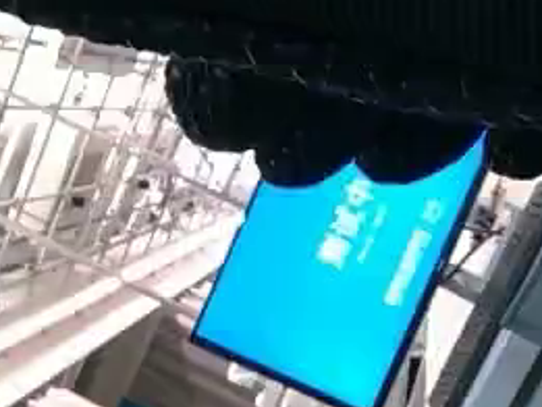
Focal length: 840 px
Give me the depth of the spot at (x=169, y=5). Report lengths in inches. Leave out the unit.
2.9

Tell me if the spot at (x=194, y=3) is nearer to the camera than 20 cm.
yep

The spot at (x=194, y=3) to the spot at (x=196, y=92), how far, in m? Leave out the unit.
0.031

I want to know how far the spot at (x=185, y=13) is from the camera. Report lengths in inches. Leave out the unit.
2.9

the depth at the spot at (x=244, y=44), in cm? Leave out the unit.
7.4

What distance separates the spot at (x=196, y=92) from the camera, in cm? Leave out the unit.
10.4

